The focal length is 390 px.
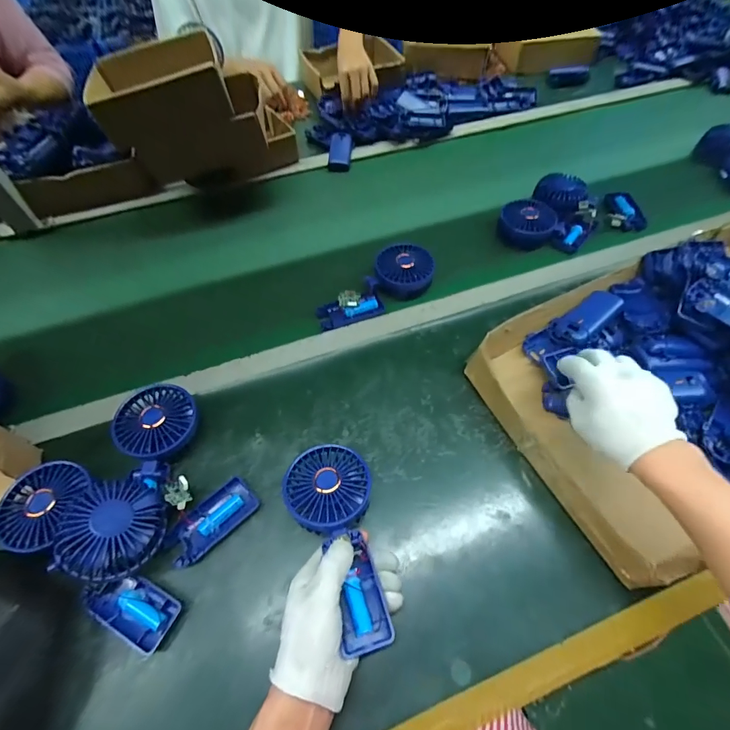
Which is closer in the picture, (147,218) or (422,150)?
(147,218)

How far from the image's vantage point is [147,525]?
14.63 inches

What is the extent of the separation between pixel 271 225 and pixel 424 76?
0.52 metres

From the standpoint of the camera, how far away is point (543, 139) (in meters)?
0.84

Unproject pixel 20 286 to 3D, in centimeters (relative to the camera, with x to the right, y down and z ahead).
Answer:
(-64.7, -14.7, 73.0)

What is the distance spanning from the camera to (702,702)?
0.91 meters

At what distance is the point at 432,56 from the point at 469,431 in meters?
0.96

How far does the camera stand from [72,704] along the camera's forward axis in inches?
12.84

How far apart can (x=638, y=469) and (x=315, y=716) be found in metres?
0.33

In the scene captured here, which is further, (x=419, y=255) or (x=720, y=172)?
(x=720, y=172)

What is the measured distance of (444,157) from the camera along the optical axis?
0.85 m

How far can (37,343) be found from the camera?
48.5 cm

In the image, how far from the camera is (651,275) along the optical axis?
53.8 centimetres

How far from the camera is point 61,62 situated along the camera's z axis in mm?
1000

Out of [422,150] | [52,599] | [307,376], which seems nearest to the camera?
[52,599]

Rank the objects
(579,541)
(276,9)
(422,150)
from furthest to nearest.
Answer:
(276,9) > (422,150) > (579,541)

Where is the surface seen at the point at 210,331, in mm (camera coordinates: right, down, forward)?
(-259, -57, 652)

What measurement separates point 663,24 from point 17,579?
1.61 meters

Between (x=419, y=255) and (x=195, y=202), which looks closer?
(x=419, y=255)

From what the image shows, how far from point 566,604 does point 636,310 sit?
0.36 meters

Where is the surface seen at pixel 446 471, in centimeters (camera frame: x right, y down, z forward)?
(9.4, 12.3, 44.9)

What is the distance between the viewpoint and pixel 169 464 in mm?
434

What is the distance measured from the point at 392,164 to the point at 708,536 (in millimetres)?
790
